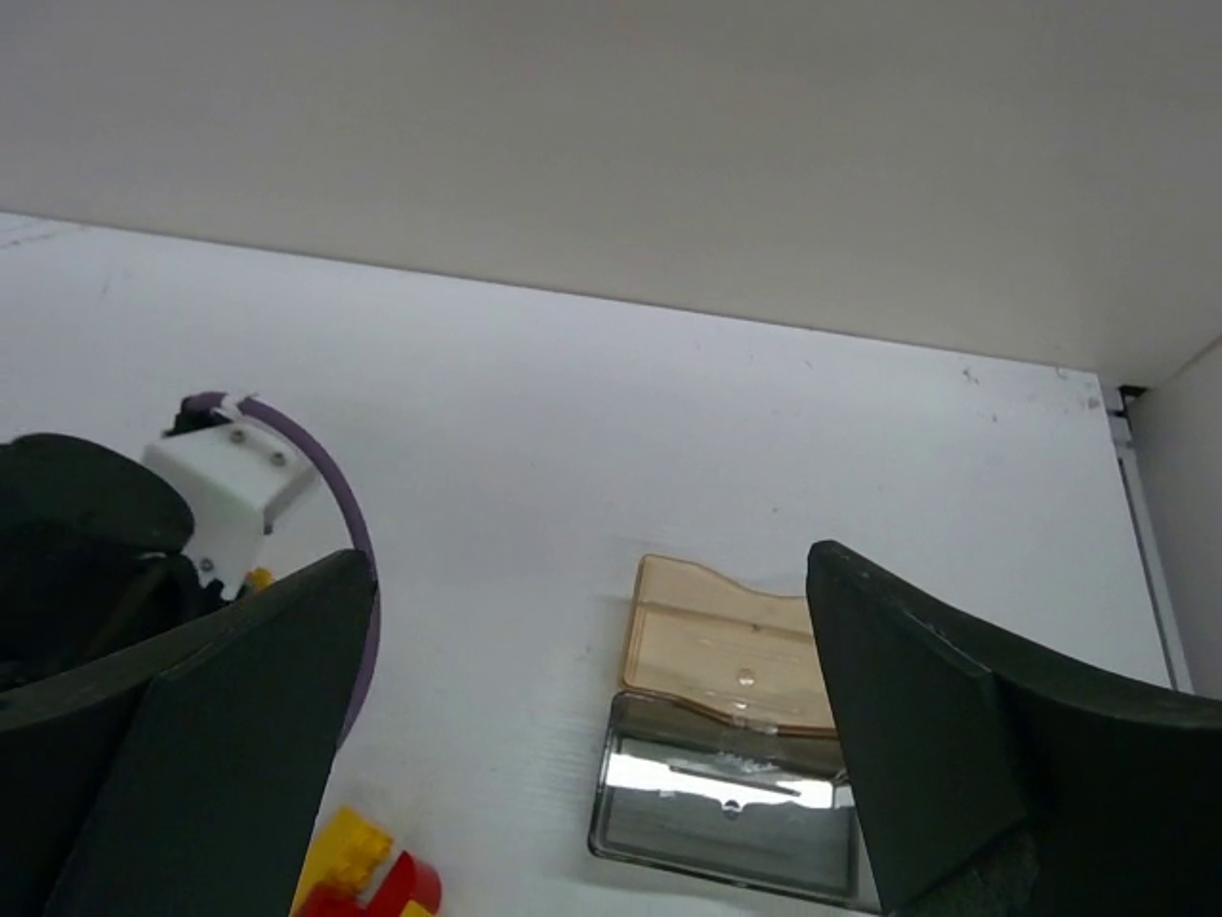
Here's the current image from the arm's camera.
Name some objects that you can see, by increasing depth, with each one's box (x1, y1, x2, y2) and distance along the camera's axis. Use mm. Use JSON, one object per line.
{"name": "red and yellow toy", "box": [292, 806, 441, 917], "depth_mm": 376}
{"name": "clear plastic case", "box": [590, 556, 878, 911], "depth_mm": 443}

